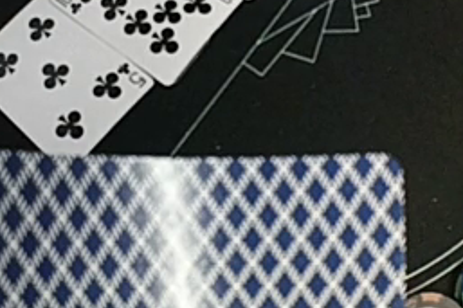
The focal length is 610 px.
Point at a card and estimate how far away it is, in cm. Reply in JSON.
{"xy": [62, 85], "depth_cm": 29.7}
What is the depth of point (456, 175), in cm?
25.8
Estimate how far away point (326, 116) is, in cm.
27.7
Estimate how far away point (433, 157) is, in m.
0.262
